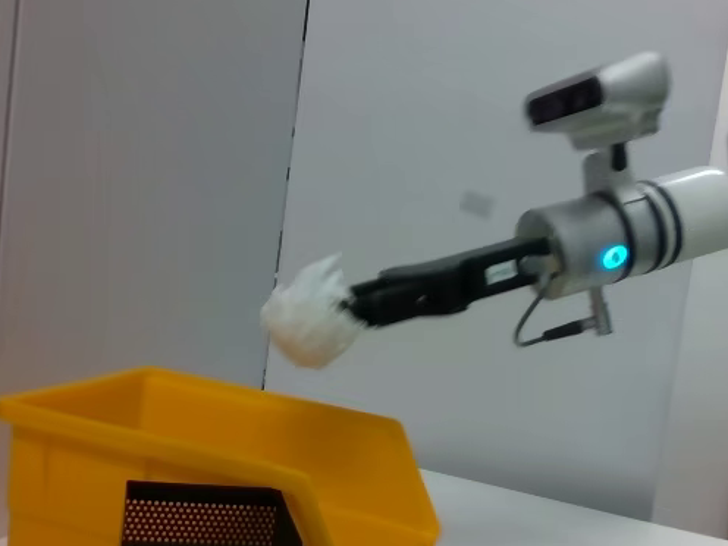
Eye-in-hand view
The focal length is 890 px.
How far is pixel (91, 416) located from pixel (430, 125)?
a) 785 millimeters
b) 477 millimeters
c) 289 millimeters
d) 1293 millimeters
Answer: b)
Tell me how far it is between pixel (97, 203) and pixel (184, 357).
a) 337 millimeters
b) 193 millimeters
Answer: b)
Depth estimate for pixel (520, 162), please.
a) 400 millimeters
b) 1849 millimeters
c) 860 millimeters
d) 3974 millimeters
Answer: c)
Which object has the greater depth, pixel (430, 125) or pixel (97, 203)?
a) pixel (430, 125)
b) pixel (97, 203)
Answer: a)
What distance separates pixel (184, 357) from the camera?
a) 467 millimeters
b) 281 millimeters
c) 776 millimeters
d) 1289 millimeters
Answer: c)
What is the distance between the camera and pixel (126, 405)?
a) 936 millimeters
b) 1540 millimeters
c) 346 millimeters
d) 569 millimeters
Answer: d)
Need depth of pixel (131, 38) from the camera.
a) 959 millimeters
b) 644 millimeters
Answer: b)
What's the depth to pixel (91, 416)?
a) 1522 millimeters
b) 317 millimeters
c) 902 millimeters
d) 535 millimeters
Answer: d)
